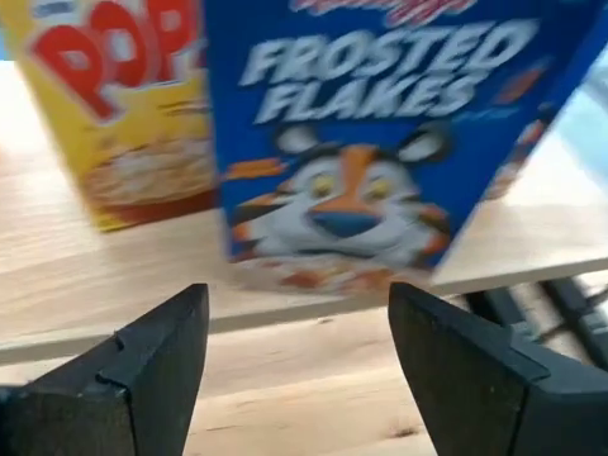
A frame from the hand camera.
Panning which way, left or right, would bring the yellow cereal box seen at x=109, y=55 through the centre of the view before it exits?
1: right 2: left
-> 2: left
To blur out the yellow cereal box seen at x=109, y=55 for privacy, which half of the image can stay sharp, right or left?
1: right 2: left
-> 1: right
